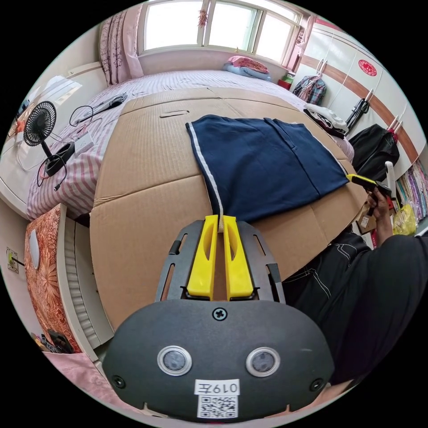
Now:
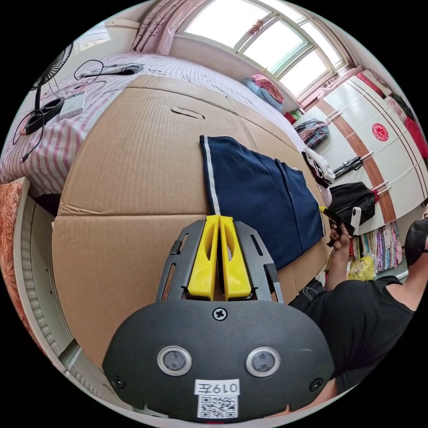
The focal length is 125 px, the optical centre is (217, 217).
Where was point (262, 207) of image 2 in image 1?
[254, 157]
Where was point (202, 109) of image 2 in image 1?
[186, 106]
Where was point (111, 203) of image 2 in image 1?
[129, 186]
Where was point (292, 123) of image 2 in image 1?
[288, 88]
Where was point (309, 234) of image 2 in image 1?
[324, 178]
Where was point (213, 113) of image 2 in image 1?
[197, 105]
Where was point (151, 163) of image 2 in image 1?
[153, 155]
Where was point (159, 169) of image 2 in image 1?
[159, 156]
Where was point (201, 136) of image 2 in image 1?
[186, 124]
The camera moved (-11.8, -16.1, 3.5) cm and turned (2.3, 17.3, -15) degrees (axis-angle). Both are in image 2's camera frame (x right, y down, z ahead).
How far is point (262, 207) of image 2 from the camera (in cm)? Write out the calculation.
Same point in image 1: (254, 157)
Lens distortion: too large to triangulate
Depth: about 48.3 cm
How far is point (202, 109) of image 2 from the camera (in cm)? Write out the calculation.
Same point in image 1: (186, 106)
Lens distortion: too large to triangulate
Depth: about 61.1 cm
